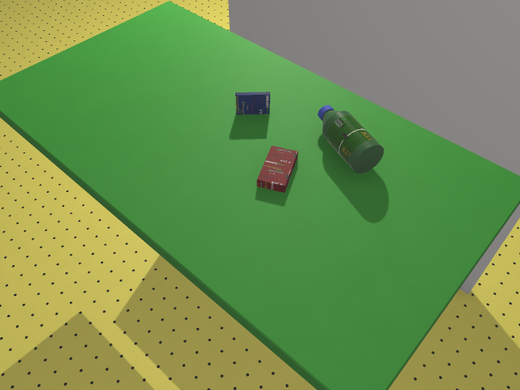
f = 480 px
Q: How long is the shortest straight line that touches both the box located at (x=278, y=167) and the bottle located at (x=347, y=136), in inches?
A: 2.4 inches
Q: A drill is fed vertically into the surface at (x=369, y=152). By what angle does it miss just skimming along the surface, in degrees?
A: 0°
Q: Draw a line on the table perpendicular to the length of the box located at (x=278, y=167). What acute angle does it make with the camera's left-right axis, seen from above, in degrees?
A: 17°
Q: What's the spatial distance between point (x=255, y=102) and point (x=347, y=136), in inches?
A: 8.1 inches
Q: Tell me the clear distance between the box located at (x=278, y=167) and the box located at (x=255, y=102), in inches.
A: 4.3 inches
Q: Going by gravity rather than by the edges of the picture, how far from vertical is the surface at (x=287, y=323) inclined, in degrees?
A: 90°
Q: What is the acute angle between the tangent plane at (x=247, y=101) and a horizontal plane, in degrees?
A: 90°
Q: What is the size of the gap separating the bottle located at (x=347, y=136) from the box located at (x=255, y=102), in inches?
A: 3.8 inches
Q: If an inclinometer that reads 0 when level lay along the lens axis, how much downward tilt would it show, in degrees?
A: 49°
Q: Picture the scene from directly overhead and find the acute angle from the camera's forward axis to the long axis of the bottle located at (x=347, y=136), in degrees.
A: 27°
